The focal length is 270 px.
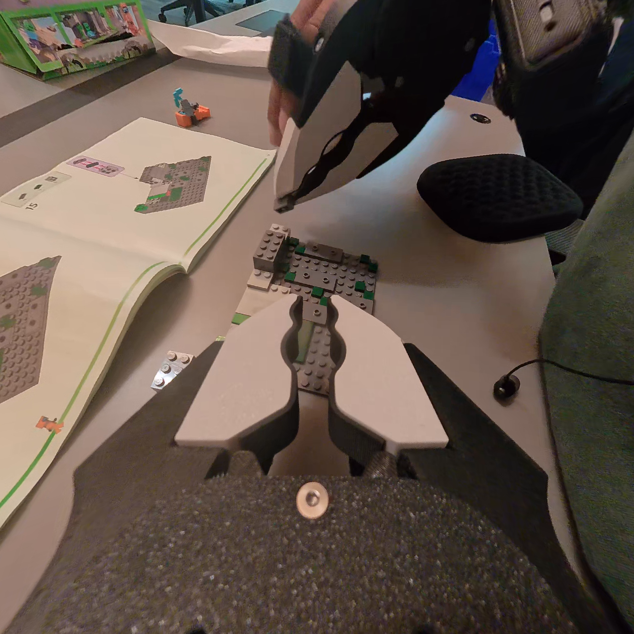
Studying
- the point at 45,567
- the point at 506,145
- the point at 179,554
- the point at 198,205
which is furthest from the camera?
the point at 506,145

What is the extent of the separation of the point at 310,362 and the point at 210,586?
13.9cm

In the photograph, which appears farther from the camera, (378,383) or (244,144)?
(244,144)

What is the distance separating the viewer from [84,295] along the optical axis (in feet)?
0.536

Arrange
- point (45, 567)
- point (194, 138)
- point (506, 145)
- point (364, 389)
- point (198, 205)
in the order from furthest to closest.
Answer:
point (506, 145), point (194, 138), point (198, 205), point (45, 567), point (364, 389)

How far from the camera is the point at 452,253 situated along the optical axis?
258 mm

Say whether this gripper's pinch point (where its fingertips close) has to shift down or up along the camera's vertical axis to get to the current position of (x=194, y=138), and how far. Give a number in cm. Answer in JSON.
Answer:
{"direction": "up", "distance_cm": 20.0}

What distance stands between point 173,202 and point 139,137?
128mm

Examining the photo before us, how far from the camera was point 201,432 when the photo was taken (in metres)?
0.064

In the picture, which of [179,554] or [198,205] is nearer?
[179,554]

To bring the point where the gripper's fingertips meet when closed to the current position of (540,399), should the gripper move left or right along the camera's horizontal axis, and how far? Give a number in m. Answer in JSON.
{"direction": "right", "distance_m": 0.158}

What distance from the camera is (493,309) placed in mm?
226

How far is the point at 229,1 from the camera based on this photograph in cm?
321.8

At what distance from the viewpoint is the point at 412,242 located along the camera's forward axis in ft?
0.853

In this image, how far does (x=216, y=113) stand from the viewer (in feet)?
1.166

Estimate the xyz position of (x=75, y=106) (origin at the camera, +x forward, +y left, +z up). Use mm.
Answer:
(326, 296, 258)

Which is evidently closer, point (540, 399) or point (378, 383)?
point (378, 383)

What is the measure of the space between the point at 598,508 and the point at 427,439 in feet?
0.507

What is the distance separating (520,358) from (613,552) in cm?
11.2

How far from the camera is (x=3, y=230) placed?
18.3 cm

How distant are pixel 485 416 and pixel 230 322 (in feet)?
0.537

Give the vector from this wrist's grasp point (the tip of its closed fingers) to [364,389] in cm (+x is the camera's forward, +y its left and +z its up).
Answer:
(-6.7, -1.5, -3.0)

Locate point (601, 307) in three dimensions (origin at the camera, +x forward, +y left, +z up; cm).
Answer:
(16.2, -17.3, 0.6)

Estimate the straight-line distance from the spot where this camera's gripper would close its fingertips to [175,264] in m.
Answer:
0.117

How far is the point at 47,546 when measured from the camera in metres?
0.121

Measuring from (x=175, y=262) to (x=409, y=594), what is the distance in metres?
0.227

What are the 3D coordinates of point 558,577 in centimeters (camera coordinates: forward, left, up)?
(4.4, -4.0, -4.3)
